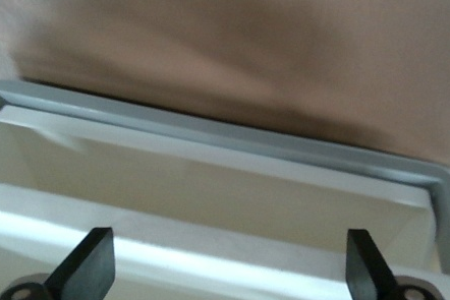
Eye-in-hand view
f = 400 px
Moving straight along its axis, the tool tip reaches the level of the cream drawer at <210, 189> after 0.065 m.
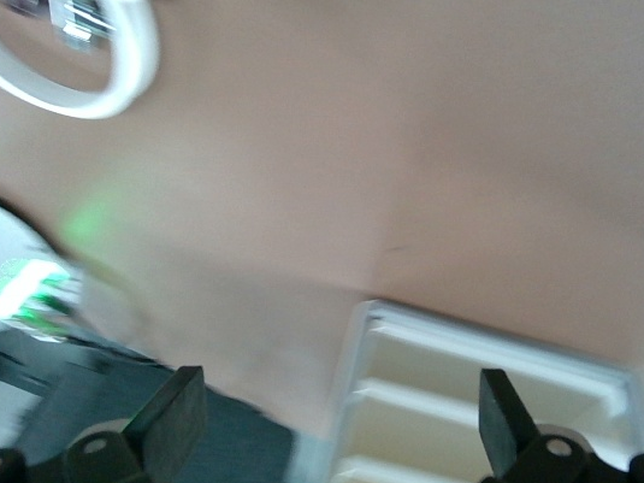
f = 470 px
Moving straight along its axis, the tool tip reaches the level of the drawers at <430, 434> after 0.230 m.
